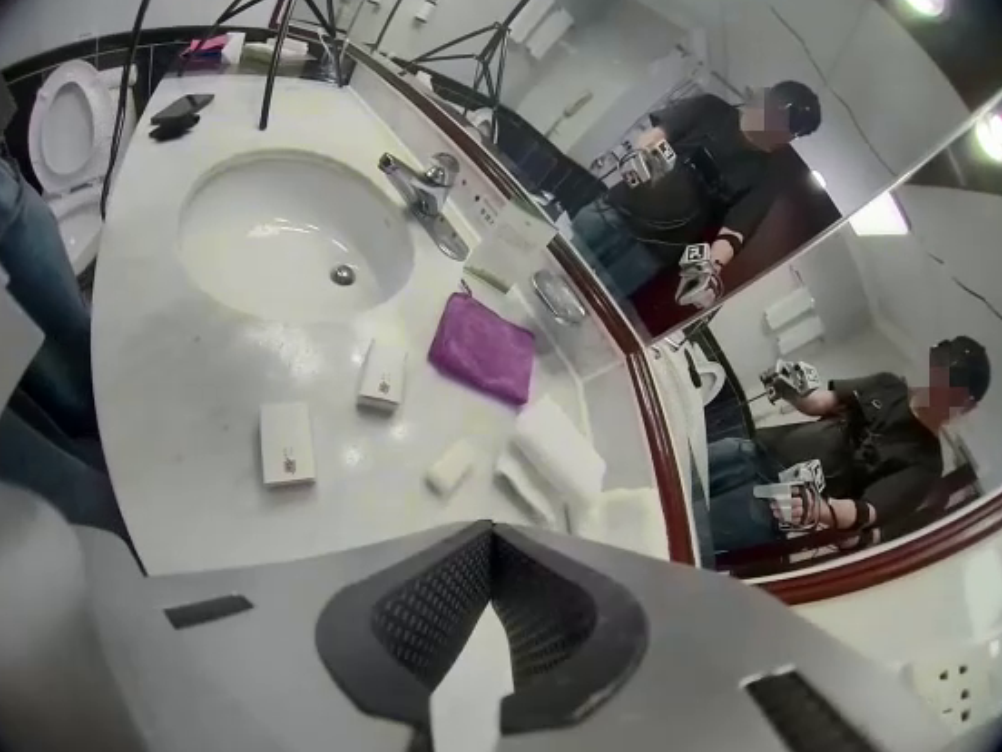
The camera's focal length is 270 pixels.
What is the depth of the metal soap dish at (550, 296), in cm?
43.9
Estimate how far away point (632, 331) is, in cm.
41.0
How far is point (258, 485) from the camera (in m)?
0.176
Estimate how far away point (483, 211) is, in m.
0.493
